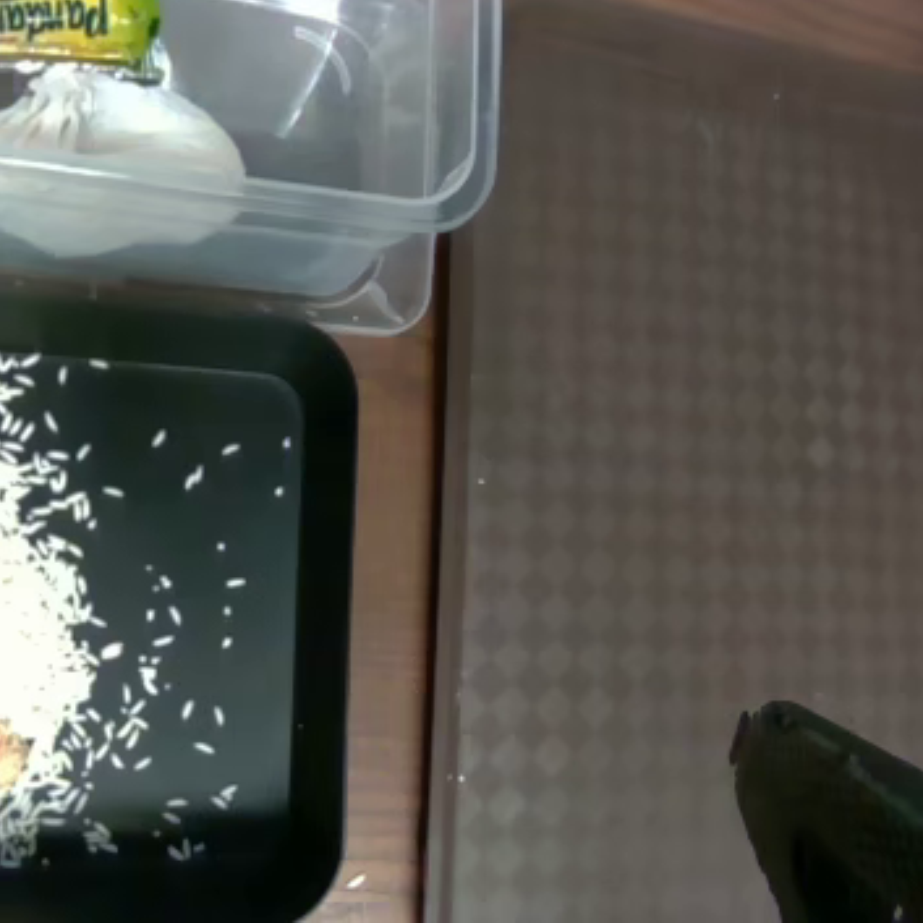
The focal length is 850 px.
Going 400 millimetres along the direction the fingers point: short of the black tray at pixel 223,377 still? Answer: no
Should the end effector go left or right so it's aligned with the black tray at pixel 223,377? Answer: left
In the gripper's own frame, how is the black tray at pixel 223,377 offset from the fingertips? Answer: left by 47 millimetres / down by 37 millimetres / forward by 215 millimetres
